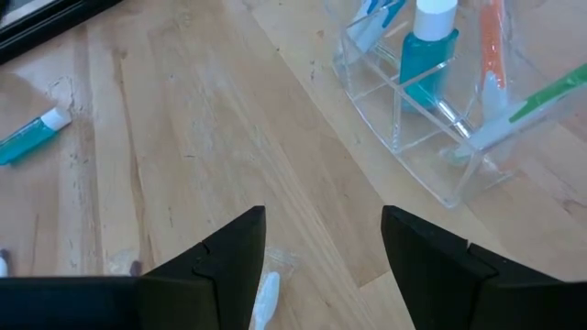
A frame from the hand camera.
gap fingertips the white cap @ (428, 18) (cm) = 14.6
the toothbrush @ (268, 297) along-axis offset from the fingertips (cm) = 5.9
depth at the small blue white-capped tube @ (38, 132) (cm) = 35.1
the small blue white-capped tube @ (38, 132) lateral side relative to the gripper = left
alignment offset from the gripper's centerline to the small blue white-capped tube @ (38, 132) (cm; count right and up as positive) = (-31.8, -2.9)
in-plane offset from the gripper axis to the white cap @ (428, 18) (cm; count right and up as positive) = (7.0, 7.7)
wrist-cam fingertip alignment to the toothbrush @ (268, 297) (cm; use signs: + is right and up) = (-2.9, -9.7)
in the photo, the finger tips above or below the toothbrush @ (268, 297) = above
